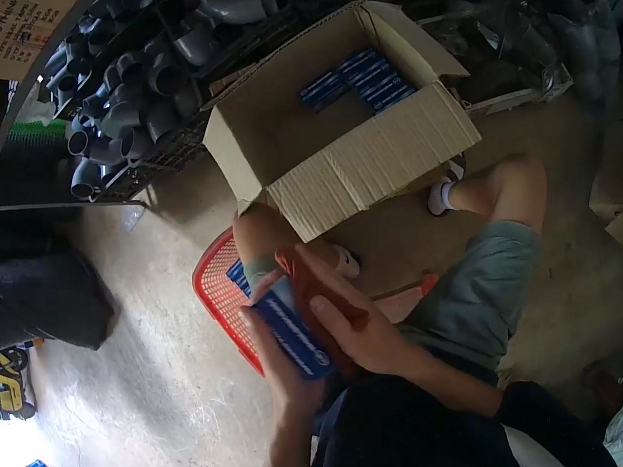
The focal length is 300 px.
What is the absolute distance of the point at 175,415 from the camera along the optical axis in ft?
4.146

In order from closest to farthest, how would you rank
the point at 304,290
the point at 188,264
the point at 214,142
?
the point at 304,290 → the point at 214,142 → the point at 188,264

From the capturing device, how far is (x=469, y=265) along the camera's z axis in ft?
1.498

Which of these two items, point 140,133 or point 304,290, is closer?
point 304,290

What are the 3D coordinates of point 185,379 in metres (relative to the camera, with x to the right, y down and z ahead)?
(-0.581, 0.678, 1.192)

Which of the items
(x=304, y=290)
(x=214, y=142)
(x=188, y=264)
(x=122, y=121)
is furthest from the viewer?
(x=188, y=264)

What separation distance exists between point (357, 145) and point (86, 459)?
3.212m

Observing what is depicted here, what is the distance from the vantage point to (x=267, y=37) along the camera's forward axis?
0.693m

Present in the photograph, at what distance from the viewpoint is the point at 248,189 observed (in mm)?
525

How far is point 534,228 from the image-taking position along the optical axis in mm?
404

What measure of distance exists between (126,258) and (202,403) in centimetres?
80.2

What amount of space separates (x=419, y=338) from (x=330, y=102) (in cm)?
52.8

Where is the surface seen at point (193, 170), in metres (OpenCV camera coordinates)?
(-0.465, -0.260, 1.125)

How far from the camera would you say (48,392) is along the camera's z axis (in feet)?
5.413

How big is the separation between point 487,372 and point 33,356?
327.4cm

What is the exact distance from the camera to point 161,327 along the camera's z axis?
4.019ft

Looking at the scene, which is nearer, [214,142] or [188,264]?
[214,142]

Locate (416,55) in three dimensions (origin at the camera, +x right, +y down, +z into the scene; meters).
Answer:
(0.178, -0.296, 0.412)

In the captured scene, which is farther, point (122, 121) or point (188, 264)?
point (188, 264)

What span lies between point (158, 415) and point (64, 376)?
114.3 centimetres

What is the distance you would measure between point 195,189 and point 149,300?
577 millimetres

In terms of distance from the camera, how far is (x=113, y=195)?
1001 mm

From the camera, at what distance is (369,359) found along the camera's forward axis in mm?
274
